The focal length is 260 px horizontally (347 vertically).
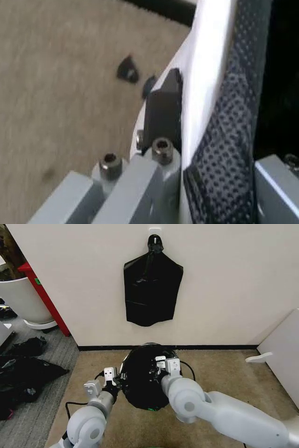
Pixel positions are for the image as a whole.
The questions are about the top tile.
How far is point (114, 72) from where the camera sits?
0.497 meters

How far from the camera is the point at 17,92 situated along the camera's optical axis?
1.368 ft

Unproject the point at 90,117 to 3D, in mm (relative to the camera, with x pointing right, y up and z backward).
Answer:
(-102, -6, -450)

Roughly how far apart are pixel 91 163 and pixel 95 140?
3.1 centimetres

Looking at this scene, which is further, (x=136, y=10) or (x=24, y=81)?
(x=136, y=10)

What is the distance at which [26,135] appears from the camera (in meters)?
0.401

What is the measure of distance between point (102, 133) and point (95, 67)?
0.328ft

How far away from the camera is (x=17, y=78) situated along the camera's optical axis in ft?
1.393

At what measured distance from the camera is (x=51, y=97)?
0.435 m

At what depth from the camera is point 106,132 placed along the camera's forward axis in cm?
45.2

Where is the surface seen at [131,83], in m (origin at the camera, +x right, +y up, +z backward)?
(-0.035, 0.042, -0.503)

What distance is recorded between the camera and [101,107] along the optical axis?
464 mm

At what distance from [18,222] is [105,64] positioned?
0.243 meters

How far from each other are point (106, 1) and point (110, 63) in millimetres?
118

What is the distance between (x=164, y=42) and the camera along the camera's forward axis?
1.869 ft

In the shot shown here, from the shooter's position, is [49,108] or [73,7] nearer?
[49,108]

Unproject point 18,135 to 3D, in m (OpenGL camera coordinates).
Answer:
(-0.198, -0.026, -0.397)

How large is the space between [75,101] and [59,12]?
0.474 feet

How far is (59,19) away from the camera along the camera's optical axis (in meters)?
0.487

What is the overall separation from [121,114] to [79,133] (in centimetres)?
8.1
